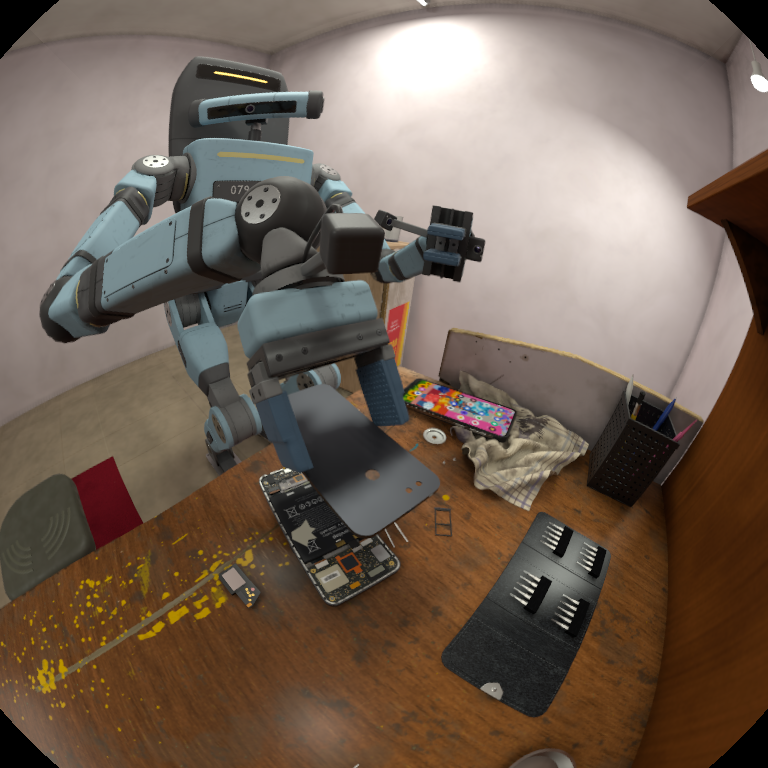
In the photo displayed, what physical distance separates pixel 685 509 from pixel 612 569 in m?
0.14

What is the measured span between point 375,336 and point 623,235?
1.56m

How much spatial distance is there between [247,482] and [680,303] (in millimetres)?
1828

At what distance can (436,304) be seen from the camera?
5.651 feet

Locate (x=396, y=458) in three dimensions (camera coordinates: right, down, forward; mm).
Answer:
(9, 57, 225)

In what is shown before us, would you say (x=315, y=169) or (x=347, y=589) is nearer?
(x=347, y=589)

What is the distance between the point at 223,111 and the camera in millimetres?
468

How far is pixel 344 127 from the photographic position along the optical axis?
147.4 centimetres

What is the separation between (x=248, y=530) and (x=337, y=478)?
11.9 cm

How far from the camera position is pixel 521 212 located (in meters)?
1.25

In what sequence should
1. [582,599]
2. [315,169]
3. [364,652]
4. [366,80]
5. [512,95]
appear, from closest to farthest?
[364,652] < [582,599] < [315,169] < [512,95] < [366,80]

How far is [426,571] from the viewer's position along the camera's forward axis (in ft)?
0.74

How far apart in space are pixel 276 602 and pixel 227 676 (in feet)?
0.25

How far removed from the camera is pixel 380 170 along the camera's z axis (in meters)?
1.52

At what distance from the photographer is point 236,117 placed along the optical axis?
0.50 metres

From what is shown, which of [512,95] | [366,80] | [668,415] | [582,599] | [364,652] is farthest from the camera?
[366,80]

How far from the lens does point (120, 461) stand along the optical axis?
1.05 m

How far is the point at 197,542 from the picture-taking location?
211mm

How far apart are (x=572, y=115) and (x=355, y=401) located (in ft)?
5.60

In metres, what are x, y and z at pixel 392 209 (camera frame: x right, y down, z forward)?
(0.051, -1.038, 1.599)

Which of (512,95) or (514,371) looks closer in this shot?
(514,371)

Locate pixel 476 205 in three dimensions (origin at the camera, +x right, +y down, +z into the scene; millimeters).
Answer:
(486, -939, 1353)

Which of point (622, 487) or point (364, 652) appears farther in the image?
point (622, 487)
